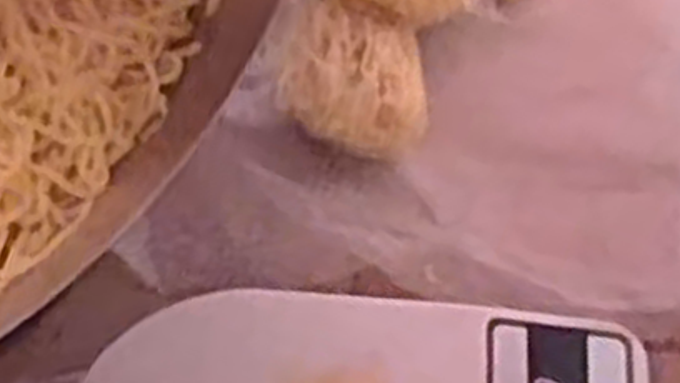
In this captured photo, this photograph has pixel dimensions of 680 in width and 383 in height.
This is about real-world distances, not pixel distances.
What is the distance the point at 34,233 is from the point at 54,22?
0.059 m

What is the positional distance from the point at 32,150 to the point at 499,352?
219 mm

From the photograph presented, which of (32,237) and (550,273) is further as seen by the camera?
(550,273)

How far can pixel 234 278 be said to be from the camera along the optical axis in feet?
1.681

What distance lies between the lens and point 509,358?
48.4cm

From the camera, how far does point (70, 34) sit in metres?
0.339

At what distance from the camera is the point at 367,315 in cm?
48.1

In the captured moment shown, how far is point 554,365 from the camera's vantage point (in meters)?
0.486

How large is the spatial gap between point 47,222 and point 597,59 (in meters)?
0.306

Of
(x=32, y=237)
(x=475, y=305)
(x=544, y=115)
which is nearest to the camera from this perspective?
(x=32, y=237)

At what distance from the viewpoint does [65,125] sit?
1.110 ft

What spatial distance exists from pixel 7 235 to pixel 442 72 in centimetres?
26.7

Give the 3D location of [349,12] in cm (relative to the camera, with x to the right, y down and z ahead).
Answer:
(0.4, -7.6, 53.1)

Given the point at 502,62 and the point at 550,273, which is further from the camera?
the point at 502,62

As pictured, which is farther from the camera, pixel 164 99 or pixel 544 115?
pixel 544 115

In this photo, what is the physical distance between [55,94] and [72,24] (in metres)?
0.020

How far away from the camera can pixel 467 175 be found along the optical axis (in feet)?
1.753

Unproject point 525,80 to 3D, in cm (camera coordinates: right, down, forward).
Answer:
(8.0, -4.8, 55.8)

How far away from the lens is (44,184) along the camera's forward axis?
0.338 meters

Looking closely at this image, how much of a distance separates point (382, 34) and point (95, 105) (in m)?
0.210

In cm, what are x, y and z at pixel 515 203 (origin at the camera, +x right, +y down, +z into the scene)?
(7.3, 0.5, 53.1)

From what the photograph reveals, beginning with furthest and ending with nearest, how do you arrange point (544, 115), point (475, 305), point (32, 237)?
point (544, 115), point (475, 305), point (32, 237)

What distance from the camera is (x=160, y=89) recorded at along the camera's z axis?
0.354 meters
